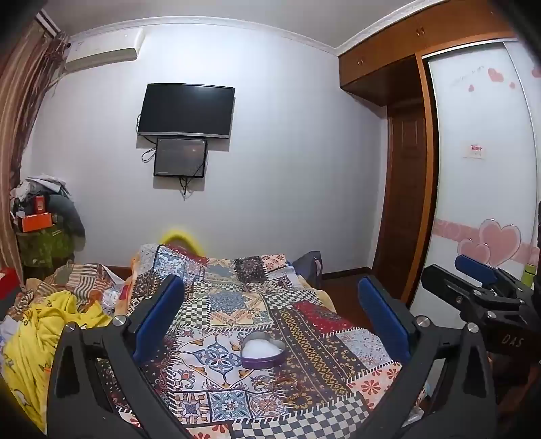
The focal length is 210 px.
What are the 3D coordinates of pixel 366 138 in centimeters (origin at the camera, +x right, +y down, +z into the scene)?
(103.8, -86.5, 199.6)

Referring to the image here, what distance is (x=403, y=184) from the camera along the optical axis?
182.5cm

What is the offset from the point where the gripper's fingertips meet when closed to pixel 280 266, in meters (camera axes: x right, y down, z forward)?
(0.046, 0.202, 0.870)

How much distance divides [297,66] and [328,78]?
0.353 meters

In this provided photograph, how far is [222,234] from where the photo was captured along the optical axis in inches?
65.39

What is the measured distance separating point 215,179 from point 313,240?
106.8 centimetres

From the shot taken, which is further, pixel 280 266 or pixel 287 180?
pixel 287 180

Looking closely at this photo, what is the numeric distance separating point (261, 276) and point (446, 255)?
1077mm

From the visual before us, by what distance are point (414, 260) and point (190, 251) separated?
5.382 ft

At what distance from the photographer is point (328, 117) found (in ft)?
5.897

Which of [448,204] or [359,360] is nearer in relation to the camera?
[359,360]

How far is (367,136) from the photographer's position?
1992 millimetres

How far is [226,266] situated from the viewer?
1011mm

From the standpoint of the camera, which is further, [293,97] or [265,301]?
[293,97]

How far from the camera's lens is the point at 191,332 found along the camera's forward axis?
1.331 ft

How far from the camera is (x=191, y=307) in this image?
521 millimetres

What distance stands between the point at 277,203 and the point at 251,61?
4.357 ft

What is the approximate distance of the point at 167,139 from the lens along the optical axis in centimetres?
132.1

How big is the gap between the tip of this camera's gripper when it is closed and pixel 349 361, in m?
0.385

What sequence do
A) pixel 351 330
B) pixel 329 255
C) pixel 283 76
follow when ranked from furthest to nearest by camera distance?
pixel 329 255
pixel 283 76
pixel 351 330

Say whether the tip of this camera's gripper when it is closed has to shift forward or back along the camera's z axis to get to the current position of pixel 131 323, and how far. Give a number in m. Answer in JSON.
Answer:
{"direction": "back", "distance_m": 0.065}

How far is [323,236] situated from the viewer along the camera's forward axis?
6.549 ft

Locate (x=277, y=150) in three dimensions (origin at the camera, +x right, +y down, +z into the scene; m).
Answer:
(0.049, -0.572, 1.691)

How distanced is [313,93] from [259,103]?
1.866 ft

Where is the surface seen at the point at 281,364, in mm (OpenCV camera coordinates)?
(22, 309, 358)

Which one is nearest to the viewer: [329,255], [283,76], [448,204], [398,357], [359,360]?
[398,357]

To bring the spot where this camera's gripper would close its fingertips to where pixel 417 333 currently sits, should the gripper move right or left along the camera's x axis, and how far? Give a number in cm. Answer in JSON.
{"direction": "right", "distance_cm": 6.0}
